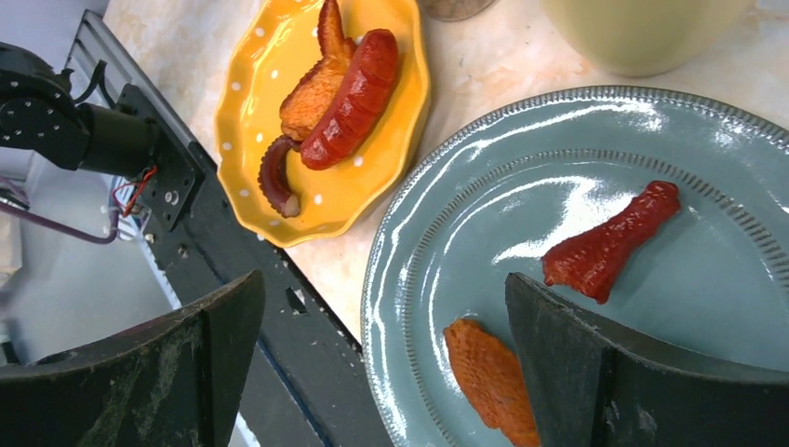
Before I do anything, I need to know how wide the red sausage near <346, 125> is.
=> 0.03 m.
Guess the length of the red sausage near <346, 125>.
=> 0.09 m.
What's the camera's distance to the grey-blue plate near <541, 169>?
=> 0.20 m.
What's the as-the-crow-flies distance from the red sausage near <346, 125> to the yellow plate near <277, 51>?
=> 0.12 m.
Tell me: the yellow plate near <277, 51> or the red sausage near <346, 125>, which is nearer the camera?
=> The red sausage.
